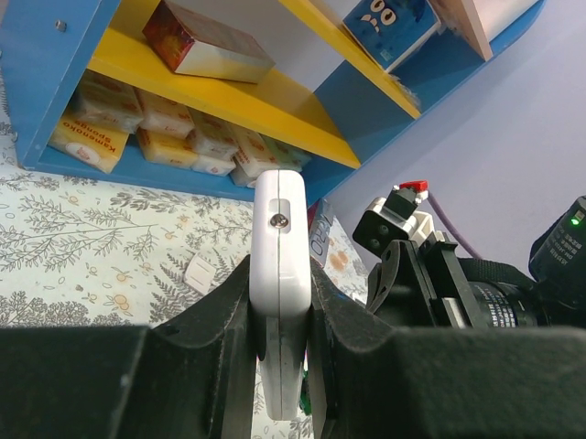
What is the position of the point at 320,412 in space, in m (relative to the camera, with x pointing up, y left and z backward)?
(-0.036, -0.006, -0.067)

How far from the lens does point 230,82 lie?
454 millimetres

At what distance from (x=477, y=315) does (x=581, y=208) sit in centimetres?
9.0

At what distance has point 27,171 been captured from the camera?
34.6 cm

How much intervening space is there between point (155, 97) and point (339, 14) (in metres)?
0.338

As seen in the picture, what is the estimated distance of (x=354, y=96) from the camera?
2.237ft

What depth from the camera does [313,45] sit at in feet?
2.421

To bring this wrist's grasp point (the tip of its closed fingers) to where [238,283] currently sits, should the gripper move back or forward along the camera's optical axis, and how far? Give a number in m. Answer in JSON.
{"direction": "back", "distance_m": 0.039}

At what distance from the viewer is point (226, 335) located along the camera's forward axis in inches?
2.79

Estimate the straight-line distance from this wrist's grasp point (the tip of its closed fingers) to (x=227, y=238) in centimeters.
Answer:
36.1

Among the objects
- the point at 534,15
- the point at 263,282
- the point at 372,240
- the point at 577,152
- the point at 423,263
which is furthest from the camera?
the point at 577,152

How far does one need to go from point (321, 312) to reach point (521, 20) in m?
0.639

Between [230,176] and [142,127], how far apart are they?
165 millimetres

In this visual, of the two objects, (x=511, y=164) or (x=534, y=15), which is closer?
(x=534, y=15)

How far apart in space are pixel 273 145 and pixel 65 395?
2.017 feet

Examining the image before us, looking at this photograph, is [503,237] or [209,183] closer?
[209,183]

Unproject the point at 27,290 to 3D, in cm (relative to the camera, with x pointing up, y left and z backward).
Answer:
(-5.4, 20.7, -28.5)

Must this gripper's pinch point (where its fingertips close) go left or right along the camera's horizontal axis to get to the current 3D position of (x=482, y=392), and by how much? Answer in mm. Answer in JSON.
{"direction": "right", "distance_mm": 18}

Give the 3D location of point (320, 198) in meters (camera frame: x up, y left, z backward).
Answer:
(0.049, -0.068, -0.714)

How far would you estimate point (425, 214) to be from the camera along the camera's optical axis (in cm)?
28.2

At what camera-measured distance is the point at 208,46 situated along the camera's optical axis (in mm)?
360

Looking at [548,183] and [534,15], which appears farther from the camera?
[548,183]

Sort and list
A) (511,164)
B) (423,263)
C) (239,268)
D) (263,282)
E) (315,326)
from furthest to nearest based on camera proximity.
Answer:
1. (511,164)
2. (423,263)
3. (239,268)
4. (263,282)
5. (315,326)

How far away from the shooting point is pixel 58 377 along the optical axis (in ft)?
0.103

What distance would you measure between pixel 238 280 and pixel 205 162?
42.6 centimetres

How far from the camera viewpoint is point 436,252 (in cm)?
23.2

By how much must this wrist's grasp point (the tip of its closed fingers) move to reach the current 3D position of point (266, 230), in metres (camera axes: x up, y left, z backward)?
(0.016, 0.004, 0.044)
